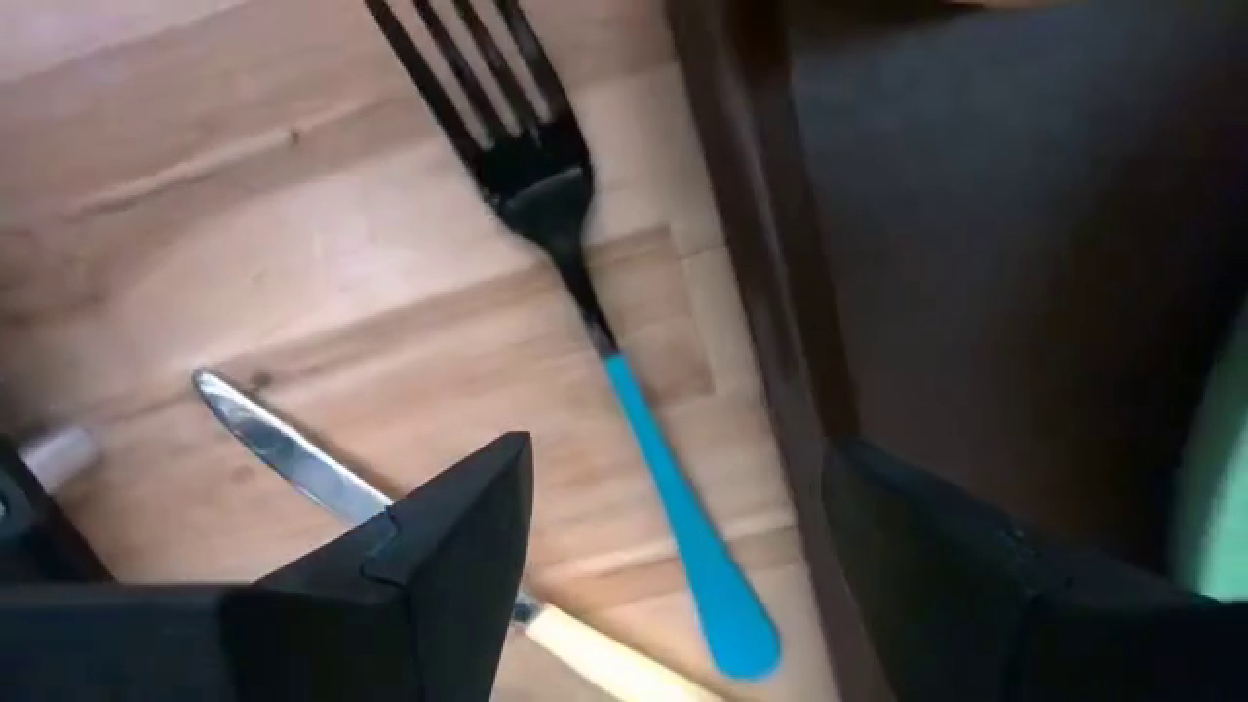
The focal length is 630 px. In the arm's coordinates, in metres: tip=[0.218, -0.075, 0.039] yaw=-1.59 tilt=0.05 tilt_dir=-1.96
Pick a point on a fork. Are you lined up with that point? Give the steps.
Fork: pixel (585, 311)
Where the gripper would land: (662, 367)
Error right in the picture ≈ -0.017 m
Error up in the picture ≈ 0.016 m
Picture right, in the arm's axes = (cos(yaw), sin(yaw)) = (cos(-1.59), sin(-1.59)) = (-0.019, -1.000)
Picture up, in the arm's axes = (-sin(yaw), cos(yaw)) = (1.000, -0.019)
Move = error right × picture right + error up × picture up = -0.017 × (-0.019, -1.000) + 0.016 × (1.000, -0.019) = (0.016, 0.017) m
New position = tip + move = (0.218, -0.075) + (0.016, 0.017) = (0.234, -0.058) m
Length of the move = √(0.016² + 0.017²) = 0.023 m
Lined up (within 0.02 m)? 0.023 ≥ 0.02, so no
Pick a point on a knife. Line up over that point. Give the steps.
Knife: pixel (291, 453)
Where the gripper would land: (662, 367)
Error right in the picture ≈ -0.095 m
Error up in the picture ≈ -0.023 m
Picture right, in the arm's axes = (cos(yaw), sin(yaw)) = (cos(-1.59), sin(-1.59)) = (-0.019, -1.000)
Picture up, in the arm's axes = (-sin(yaw), cos(yaw)) = (1.000, -0.019)
Move = error right × picture right + error up × picture up = -0.095 × (-0.019, -1.000) + (-0.023) × (1.000, -0.019) = (-0.021, 0.095) m
New position = tip + move = (0.218, -0.075) + (-0.021, 0.095) = (0.197, 0.020) m
Length of the move = √((-0.021)² + 0.095²) = 0.097 m
Lined up to begin with (within 0.02 m)? 0.097 ≥ 0.02, so no
